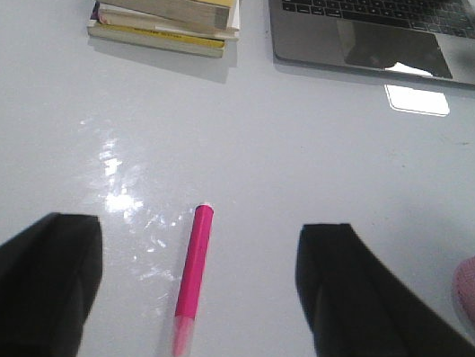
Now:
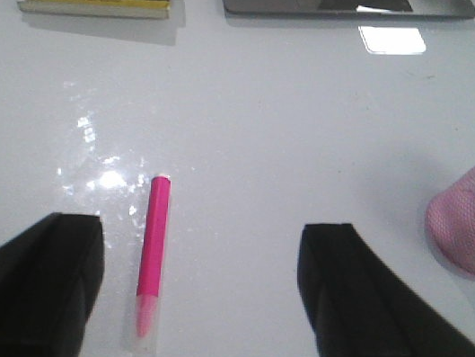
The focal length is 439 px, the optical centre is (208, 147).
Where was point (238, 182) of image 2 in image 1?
[276, 220]
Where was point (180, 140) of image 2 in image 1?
[224, 173]
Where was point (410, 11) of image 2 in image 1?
[450, 77]
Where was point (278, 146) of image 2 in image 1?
[316, 190]
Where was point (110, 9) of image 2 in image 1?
[170, 43]
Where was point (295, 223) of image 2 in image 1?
hidden
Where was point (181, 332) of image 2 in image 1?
out of view
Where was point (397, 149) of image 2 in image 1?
[429, 208]
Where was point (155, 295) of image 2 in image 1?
[193, 318]
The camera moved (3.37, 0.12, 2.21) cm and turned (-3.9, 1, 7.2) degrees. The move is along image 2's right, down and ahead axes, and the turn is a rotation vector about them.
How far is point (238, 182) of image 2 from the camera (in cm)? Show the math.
Match in image 1: (276, 220)
Lens distortion: small
With the camera's turn undone = (276, 220) rotated by (3.9, -1, -7.2) degrees = (274, 181)
Parallax in x = 274 - 238 = 36 px
Pixels from centre = 274 - 208 = 66 px
Depth = (focal length * move right - pixels from centre * move ahead) / parallax = (439 * 3.37 - 66 * 2.21) / 36 = (1479.43 - 145.86) / 36 = 1333.57 / 36 = 37.0 cm
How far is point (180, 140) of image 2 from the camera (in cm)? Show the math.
Match in image 1: (224, 173)
Lens distortion: small
With the camera's turn undone = (224, 173) rotated by (3.9, -1, -7.2) degrees = (218, 141)
Parallax in x = 218 - 180 = 38 px
Pixels from centre = 218 - 208 = 10 px
Depth = (focal length * move right - pixels from centre * move ahead) / parallax = (439 * 3.37 - 10 * 2.21) / 38 = (1479.43 - 22.1) / 38 = 1457.33 / 38 = 38.4 cm
